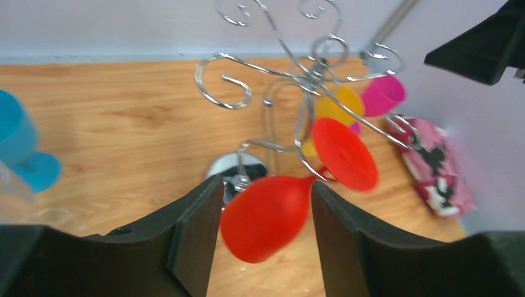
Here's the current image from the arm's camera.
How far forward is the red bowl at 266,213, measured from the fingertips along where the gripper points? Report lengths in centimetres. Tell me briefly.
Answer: The red bowl at 266,213: 4.2 centimeters.
